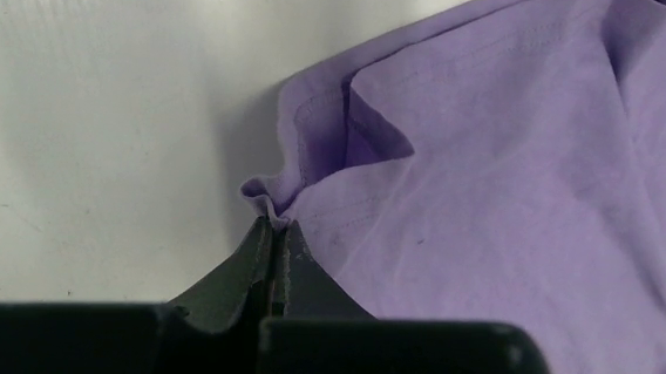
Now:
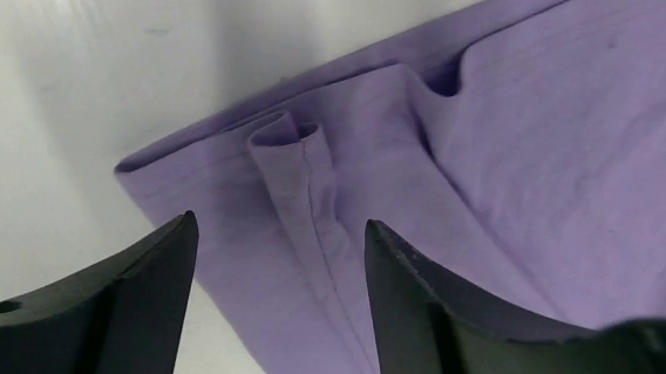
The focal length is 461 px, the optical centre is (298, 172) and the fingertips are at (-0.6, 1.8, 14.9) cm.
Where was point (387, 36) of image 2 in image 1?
out of view
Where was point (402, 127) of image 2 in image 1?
[600, 45]
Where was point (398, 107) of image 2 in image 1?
[597, 25]
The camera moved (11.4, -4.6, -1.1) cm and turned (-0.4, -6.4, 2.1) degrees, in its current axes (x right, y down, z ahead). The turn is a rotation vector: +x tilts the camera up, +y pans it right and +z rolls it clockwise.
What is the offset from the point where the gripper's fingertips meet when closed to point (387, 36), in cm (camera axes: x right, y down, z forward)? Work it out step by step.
Same point in image 1: out of view, so can't triangulate
Depth ≈ 19.2 cm
Right of the camera = (x − centre x) × depth ÷ focal length = (387 − 298) × 19.2 ÷ 461 = 3.7 cm
Down from the camera = (y − centre y) × depth ÷ focal length = (36 − 172) × 19.2 ÷ 461 = -5.7 cm
From the fingertips = (right, down, depth) − fingertips = (3.7, -5.7, 19.2) − (-0.6, 1.8, 14.9) = (4.3, -7.5, 4.3) cm
If I closed now, would that point be between the fingertips? no
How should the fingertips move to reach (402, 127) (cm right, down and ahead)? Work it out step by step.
Same point in image 1: (600, 45)
Lens distortion: small
Corrected for the turn = (600, 45) rotated by (0.4, 6.4, -2.1) degrees = (675, 18)
Shift in x = 675 − 402 = 273 px
Pixels from centre = 675 − 298 = 377 px
Depth = (focal length × move right − pixels from centre × move ahead) ÷ shift = (461 × 11.4 − 377 × (-1.1)) ÷ 273 = (5255.4 − (-414.7)) ÷ 273 = 5670.1 ÷ 273 = 20.8 cm
Right of the camera = (x − centre x) × depth ÷ focal length = (402 − 298) × 20.8 ÷ 461 = 4.7 cm
Down from the camera = (y − centre y) × depth ÷ focal length = (127 − 172) × 20.8 ÷ 461 = -2.0 cm
From the fingertips = (right, down, depth) − fingertips = (4.7, -2.0, 20.8) − (-0.6, 1.8, 14.9) = (5.3, -3.8, 5.9) cm
If I closed now, would that point be between the fingertips? no
